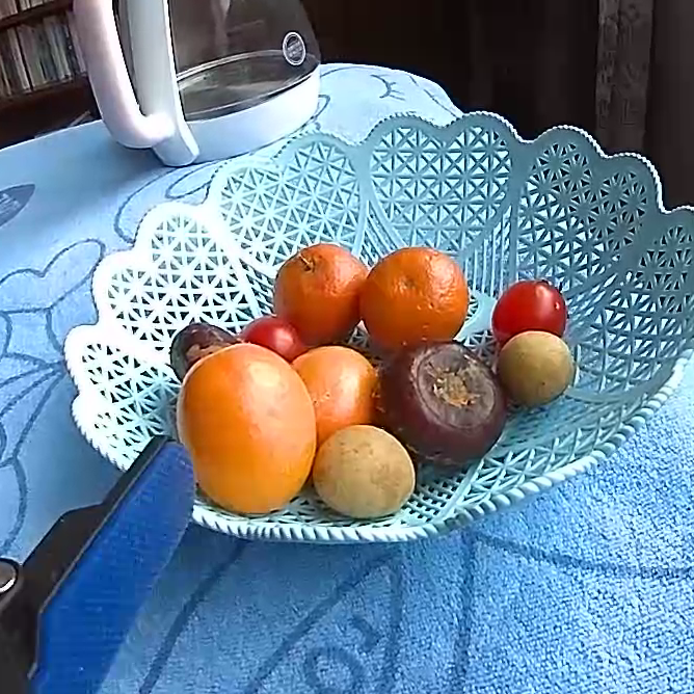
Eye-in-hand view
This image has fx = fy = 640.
**Laying a cloth over one half of the frame, left or right, which half leaves the kettle uncovered?**
right

**If the small round yellow-brown fruit at x=361, y=471 were pushed straight toward the kettle, which way would it move from the camera's view, left or right?**
left

**If the screen darkens row by row starting at the top, which of the small round yellow-brown fruit at x=361, y=471 or the kettle goes dark first?**
the kettle

**If someone denied that the kettle is nearer the camera than the small round yellow-brown fruit at x=361, y=471, would they be wrong or right?**
right

**Which direction, right or left, would a camera pan that heads toward the light blue lattice basket at x=575, y=217?**
right

**Moving your eyes downward from the top of the picture, which do you hit first: the kettle or the small round yellow-brown fruit at x=361, y=471?**
the kettle

